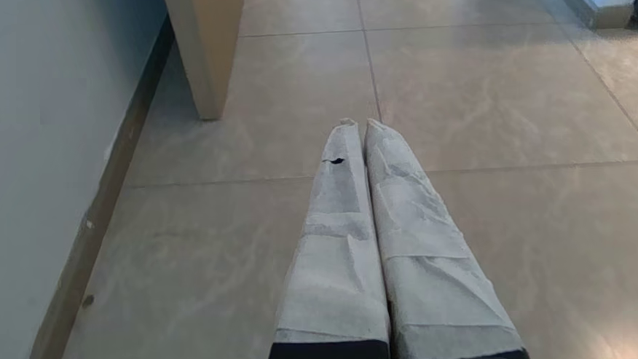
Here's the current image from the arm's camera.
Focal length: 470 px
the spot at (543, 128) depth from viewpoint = 113.8cm.
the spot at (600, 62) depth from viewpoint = 132.1cm.
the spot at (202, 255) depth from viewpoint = 92.5cm.
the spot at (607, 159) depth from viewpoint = 106.2cm.
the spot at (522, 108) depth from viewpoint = 119.3cm.
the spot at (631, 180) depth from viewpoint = 101.9cm.
